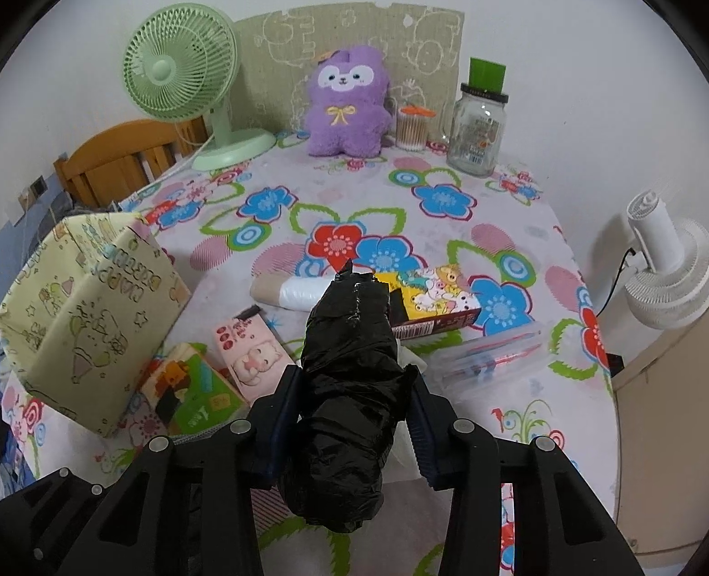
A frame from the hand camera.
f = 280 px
Input: Which is nearest the camera out of the point at <480, 302> and the point at <569, 263>?
[a] the point at <569, 263>
[b] the point at <480, 302>
Output: b
Input: How far does the pink tissue pack at <251, 355> lie from the point of view of this shot?
[a] 18.1 cm
[b] 8.7 cm
[c] 2.0 cm
[d] 4.1 cm
Output: a
Input: Taking the green tissue pack at <194, 391> as the reference, how far behind it is the white roll at <290, 291> in depth?
[a] 1.4 cm
[b] 3.1 cm
[c] 6.5 cm
[d] 13.8 cm
Output: c
Input: Find the distance between the yellow cartoon box at <440, 295> and the white roll at <290, 291>.
[a] 11.3 cm
[b] 24.6 cm
Output: a
